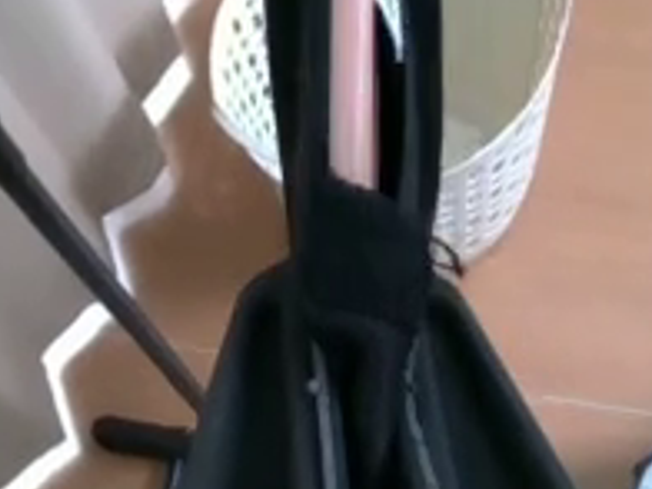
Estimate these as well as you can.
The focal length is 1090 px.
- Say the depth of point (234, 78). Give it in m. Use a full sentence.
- The camera sees point (234, 78) at a depth of 1.29 m.
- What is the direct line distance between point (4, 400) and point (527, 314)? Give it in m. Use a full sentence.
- The distance separating point (4, 400) and point (527, 314) is roughly 0.66 m.
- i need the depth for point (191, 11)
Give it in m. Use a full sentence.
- The camera is separated from point (191, 11) by 1.68 m.
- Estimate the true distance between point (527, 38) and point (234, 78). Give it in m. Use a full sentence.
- The straight-line distance between point (527, 38) and point (234, 78) is 0.39 m.
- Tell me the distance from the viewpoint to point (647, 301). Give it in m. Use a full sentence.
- In camera coordinates, point (647, 301) has a depth of 1.38 m.
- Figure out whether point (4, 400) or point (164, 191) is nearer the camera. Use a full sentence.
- Out of point (164, 191) and point (4, 400), closest to the camera is point (4, 400).
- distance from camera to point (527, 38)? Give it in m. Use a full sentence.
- The camera depth at point (527, 38) is 1.42 m.
